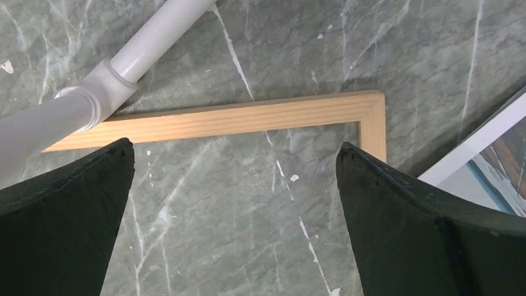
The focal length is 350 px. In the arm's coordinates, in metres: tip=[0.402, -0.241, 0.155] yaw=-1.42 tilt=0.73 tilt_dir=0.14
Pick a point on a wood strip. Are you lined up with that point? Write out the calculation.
Wood strip: pixel (355, 107)
Going straight down, the gripper lands at: (240, 104)
Offset right in the picture ≈ 0.089 m
Offset up in the picture ≈ -0.001 m
Picture right, in the arm's axes = (cos(yaw), sin(yaw)) = (cos(-1.42), sin(-1.42)) = (0.150, -0.989)
Picture up, in the arm's axes = (-sin(yaw), cos(yaw)) = (0.989, 0.150)
Move = offset right · picture right + offset up · picture up = 0.089 · (0.150, -0.989) + (-0.001) · (0.989, 0.150) = (0.012, -0.088) m
Target = tip + move = (0.402, -0.241) + (0.012, -0.088) = (0.414, -0.329) m
Distance to move = √(0.012² + (-0.088)²) = 0.089 m
Lined up (within 0.02 m)? 0.089 ≥ 0.02, so no
